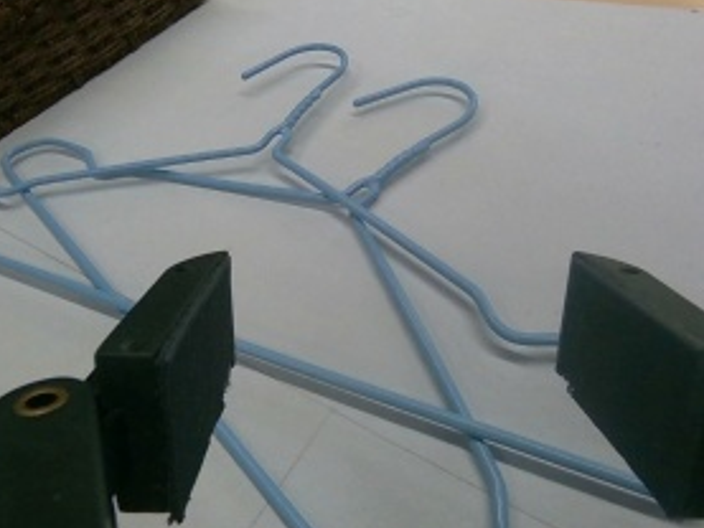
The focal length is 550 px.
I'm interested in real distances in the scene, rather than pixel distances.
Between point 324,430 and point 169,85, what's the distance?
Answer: approximately 26.7 centimeters
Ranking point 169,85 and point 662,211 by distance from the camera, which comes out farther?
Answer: point 169,85
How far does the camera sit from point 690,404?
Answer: approximately 7.2 centimeters
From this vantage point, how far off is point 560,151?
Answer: approximately 25.1 centimeters
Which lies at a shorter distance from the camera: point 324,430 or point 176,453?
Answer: point 176,453
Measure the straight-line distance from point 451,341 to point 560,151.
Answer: approximately 11.3 centimeters
